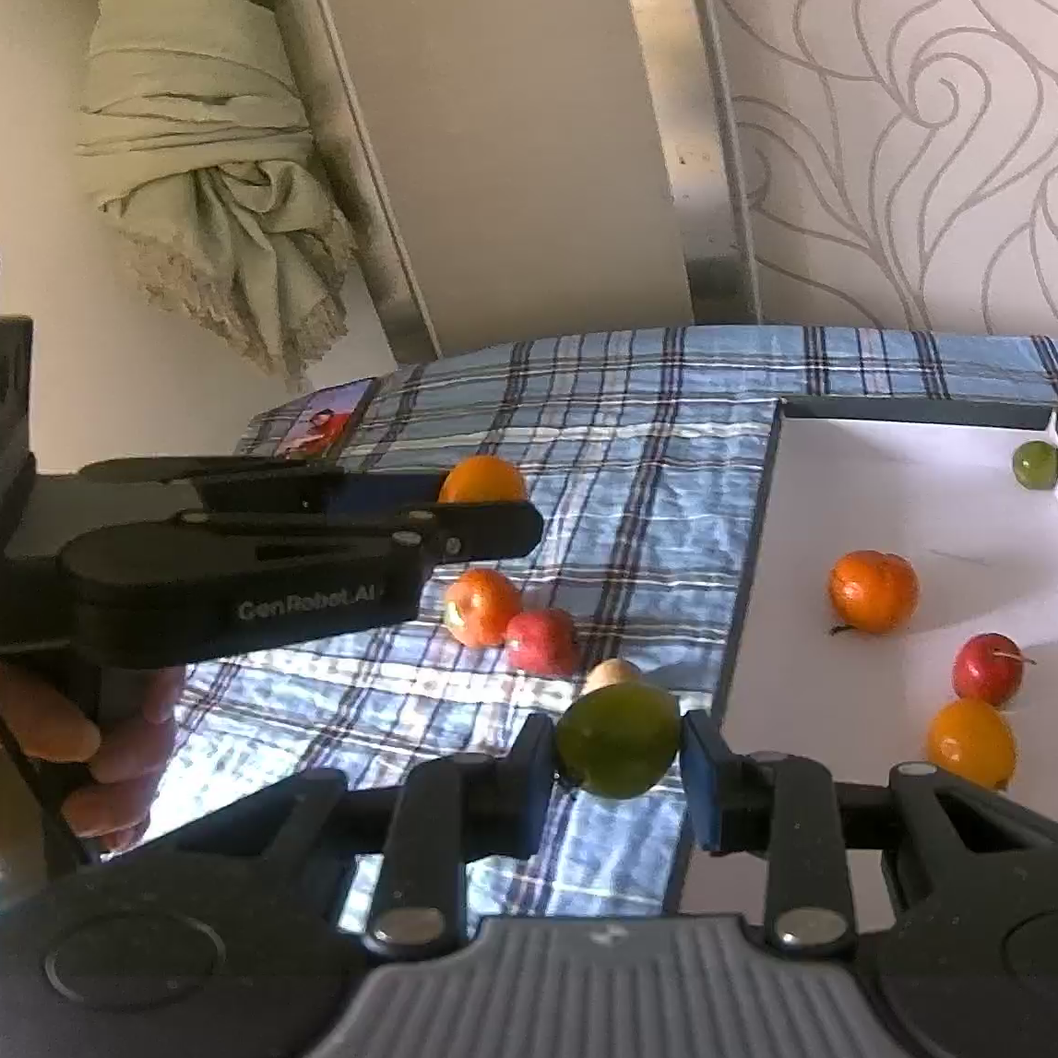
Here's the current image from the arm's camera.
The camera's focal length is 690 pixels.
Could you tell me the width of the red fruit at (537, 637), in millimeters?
approximately 32 millimeters
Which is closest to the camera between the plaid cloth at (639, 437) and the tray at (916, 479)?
the tray
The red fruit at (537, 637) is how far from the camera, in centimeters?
approximately 30.0 centimeters
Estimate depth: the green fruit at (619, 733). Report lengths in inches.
approximately 5.2 inches
